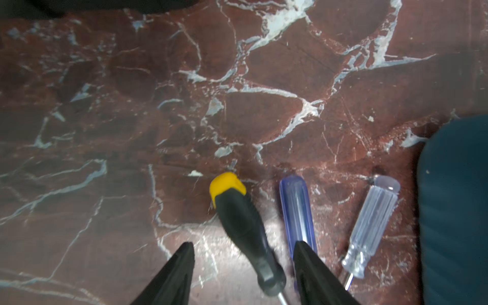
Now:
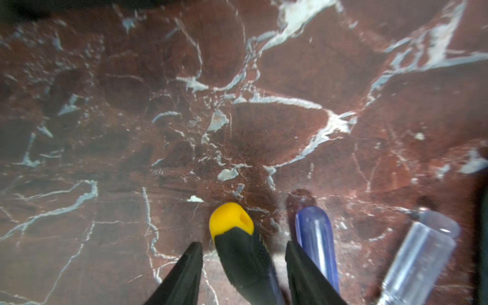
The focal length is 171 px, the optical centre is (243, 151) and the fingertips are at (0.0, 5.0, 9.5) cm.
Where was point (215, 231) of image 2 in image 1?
[215, 192]
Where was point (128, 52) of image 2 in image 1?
[137, 49]
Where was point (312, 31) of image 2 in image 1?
[288, 37]
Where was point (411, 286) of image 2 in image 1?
[368, 234]
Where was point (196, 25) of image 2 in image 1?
[196, 28]
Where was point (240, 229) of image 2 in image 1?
[236, 189]
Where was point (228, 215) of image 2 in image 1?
[226, 180]
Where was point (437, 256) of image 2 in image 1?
[385, 209]
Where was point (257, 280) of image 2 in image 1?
[249, 229]
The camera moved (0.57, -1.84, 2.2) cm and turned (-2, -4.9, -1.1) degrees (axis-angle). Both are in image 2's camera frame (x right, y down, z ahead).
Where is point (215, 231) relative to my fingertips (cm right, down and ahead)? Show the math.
Match in image 1: (215, 192)
Lens distortion: small
Without the rotation = (215, 192) rotated by (2, 4.9, 1.1) degrees = (229, 185)
Shift in y = 185 − 231 = -46 px
Pixels from centre = 185 − 151 = 34 px
Depth = (focal length × move down − pixels from centre × move ahead) ÷ shift = (171 × (-1.84) − 34 × 2.2) ÷ (-46) = (-314.64 − 74.8) ÷ (-46) = -389.44 ÷ (-46) = 8.5 cm
Right of the camera ≈ -1.4 cm
Down from the camera ≈ 3.7 cm
From the fingertips = (right, down, depth) − fingertips = (-1.4, 3.7, 8.5) − (0.0, 5.0, 9.5) = (-1.4, -1.3, -1.0) cm
If I closed now, would that point be between the fingertips? maybe
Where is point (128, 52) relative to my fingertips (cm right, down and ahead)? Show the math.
Match in image 1: (137, 49)
Lens distortion: small
Without the rotation = (137, 49) rotated by (2, 4.9, 1.1) degrees = (156, 44)
Shift in x = 156 − 128 = 28 px
Pixels from centre = 156 − 243 = -87 px
Depth = (focal length × move right − pixels from centre × move ahead) ÷ shift = (171 × 0.57 − (-87) × 2.2) ÷ 28 = (97.47 − (-191.4)) ÷ 28 = 288.87 ÷ 28 = 10.3 cm
Right of the camera ≈ -6.9 cm
Down from the camera ≈ -5.6 cm
From the fingertips = (right, down, depth) − fingertips = (-6.9, -5.6, 10.3) − (0.0, 5.0, 9.5) = (-6.9, -10.6, 0.8) cm
If I closed now, would that point be between the fingertips? no
